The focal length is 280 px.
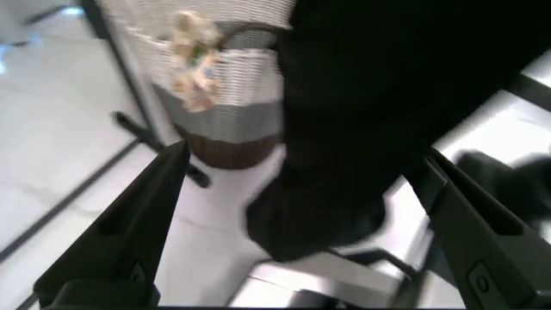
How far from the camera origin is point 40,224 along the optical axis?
0.748 m

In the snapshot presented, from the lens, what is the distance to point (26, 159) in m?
0.836

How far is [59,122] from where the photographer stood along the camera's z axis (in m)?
0.914

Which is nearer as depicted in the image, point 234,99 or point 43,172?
point 234,99

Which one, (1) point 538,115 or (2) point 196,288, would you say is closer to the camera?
(2) point 196,288

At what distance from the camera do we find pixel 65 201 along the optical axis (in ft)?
2.585

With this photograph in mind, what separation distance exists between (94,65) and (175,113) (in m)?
0.604

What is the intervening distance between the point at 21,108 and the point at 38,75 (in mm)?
150

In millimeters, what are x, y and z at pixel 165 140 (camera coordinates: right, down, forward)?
(-354, -53, 907)

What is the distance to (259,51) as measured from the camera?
52.3 cm

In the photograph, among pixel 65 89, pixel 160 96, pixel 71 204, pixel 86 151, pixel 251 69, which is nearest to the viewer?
pixel 251 69

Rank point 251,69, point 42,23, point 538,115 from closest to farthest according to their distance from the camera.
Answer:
point 251,69 → point 42,23 → point 538,115

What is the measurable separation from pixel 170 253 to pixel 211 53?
0.547 m

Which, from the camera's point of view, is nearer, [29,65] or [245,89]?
[245,89]

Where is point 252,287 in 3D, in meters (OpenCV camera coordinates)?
(-0.041, 0.241, 0.517)

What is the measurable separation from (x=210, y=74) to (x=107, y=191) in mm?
557

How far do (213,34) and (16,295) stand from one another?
2.542 feet

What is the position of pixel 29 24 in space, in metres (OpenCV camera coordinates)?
(-0.951, -0.515, 1.071)

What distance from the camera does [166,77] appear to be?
1.886ft

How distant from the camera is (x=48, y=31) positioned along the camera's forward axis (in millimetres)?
1103

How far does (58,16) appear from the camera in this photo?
1.143 meters

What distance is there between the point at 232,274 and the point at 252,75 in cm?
52.8

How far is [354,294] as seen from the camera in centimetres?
53.1
